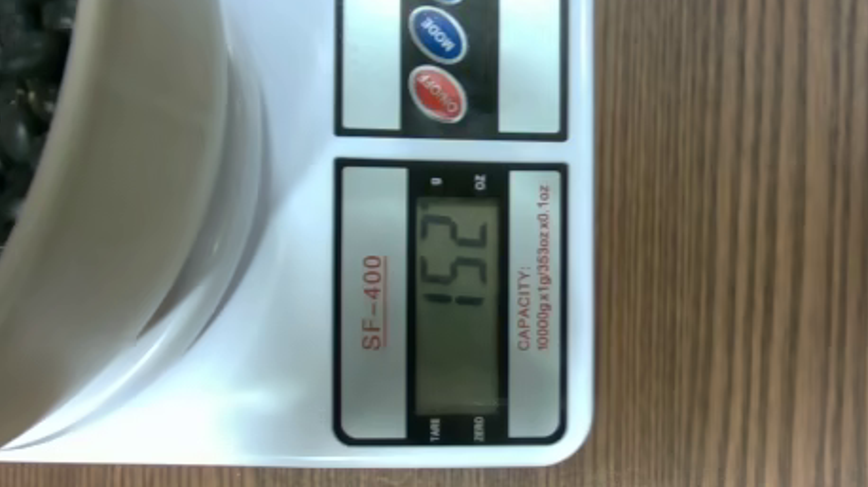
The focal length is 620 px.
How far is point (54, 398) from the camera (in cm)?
9.6
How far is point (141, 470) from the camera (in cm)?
17.1
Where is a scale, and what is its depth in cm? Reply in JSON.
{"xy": [393, 349], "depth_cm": 14.6}
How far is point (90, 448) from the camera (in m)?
0.15
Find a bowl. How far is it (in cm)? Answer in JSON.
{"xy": [103, 239], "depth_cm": 8.3}
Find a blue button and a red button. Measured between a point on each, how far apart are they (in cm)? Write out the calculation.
Blue button: at (438, 36), depth: about 14.8 cm
Red button: at (438, 95), depth: about 14.7 cm
Gap in the image plane: about 1.4 cm
Depth gap = 14.8 - 14.7 = 0.1 cm
Distance = sqrt(gap in the image plane^2 + depth gap^2) = sqrt(1.4^2 + 0.1^2) = 1.4 cm
